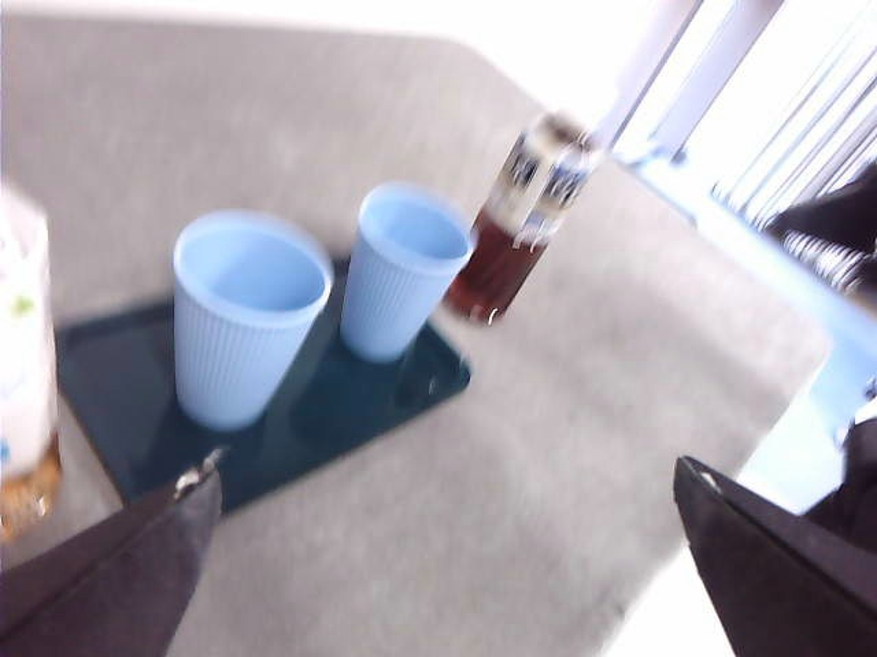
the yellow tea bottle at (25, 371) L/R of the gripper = left
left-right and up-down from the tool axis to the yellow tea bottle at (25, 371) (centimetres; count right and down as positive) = [-17.9, 3.7]
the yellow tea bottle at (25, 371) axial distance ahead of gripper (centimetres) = 13.4
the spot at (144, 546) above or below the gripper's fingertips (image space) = below
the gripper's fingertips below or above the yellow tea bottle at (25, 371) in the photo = below
